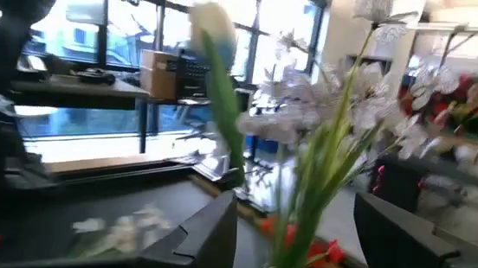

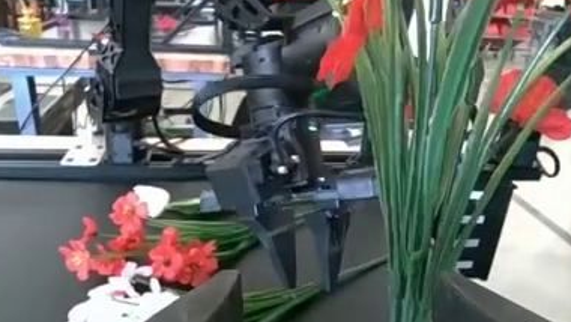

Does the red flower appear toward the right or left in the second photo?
left
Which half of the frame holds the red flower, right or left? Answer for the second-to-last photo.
right
